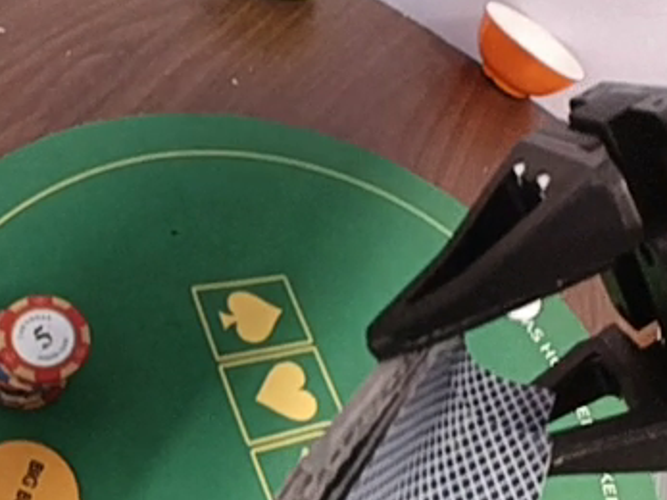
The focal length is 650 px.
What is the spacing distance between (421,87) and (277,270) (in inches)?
10.48

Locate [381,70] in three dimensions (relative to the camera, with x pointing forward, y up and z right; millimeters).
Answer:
(539, 154, 41)

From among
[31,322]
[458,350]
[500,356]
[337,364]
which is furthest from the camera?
[500,356]

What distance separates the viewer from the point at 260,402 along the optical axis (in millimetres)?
305

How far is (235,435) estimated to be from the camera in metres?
0.290

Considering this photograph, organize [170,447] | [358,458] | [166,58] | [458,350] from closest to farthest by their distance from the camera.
[358,458]
[458,350]
[170,447]
[166,58]

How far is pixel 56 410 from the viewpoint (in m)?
0.261

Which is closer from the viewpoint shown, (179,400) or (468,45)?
(179,400)

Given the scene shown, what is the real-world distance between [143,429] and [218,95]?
9.71 inches

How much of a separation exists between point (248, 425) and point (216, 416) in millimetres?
16

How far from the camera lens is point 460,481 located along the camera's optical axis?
14.9 cm

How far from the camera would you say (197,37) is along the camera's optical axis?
18.40 inches

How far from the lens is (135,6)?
463 millimetres

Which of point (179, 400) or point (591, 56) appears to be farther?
point (591, 56)

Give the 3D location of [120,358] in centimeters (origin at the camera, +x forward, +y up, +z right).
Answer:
(28.9, -5.0, -10.0)

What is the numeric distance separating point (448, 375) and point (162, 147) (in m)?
0.271

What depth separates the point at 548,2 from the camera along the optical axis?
0.617 meters

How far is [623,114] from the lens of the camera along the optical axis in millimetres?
147

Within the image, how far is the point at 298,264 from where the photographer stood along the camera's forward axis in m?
0.368

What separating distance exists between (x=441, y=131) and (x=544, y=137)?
347mm

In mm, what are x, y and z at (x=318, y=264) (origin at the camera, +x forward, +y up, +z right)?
(374, -8, -9)

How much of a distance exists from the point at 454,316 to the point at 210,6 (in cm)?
42.6

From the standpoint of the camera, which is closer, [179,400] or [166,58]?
[179,400]
